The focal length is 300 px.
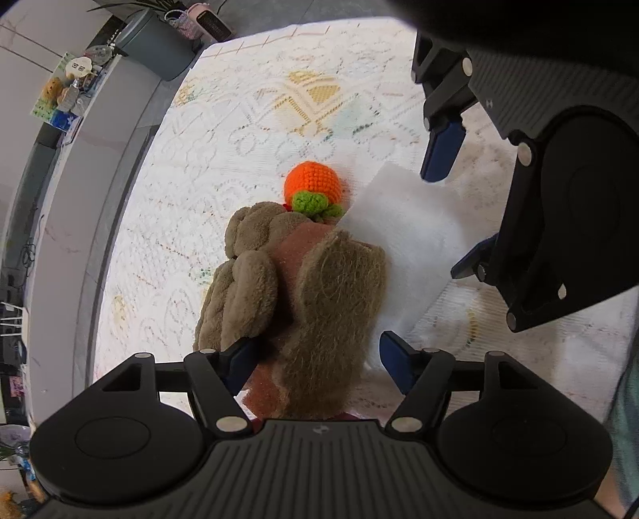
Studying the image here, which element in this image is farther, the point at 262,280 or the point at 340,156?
the point at 340,156

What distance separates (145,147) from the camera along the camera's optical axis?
1065mm

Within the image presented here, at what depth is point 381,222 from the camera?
19.2 centimetres

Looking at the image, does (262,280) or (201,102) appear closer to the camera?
(262,280)

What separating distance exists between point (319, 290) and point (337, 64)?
22.4 cm

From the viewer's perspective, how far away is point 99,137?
3.323 ft

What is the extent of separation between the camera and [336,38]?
0.24 metres

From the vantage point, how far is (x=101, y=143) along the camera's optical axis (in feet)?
3.38

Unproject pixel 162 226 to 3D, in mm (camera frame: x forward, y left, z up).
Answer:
(295, 171, 47)

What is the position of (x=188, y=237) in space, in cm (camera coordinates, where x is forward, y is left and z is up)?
(27.1, 12.6, 3.1)

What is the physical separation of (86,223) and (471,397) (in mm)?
1550

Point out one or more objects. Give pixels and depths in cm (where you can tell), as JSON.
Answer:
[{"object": "white lace tablecloth", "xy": [255, 131]}, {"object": "reddish crust", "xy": [293, 254], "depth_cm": 14.4}]

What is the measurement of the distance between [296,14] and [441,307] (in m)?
1.23

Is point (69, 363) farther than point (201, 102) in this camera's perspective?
Yes

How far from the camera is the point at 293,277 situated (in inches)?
5.45

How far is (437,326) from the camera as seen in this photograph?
0.558ft

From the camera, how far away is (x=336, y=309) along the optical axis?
148 mm

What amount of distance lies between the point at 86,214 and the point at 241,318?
1454 mm
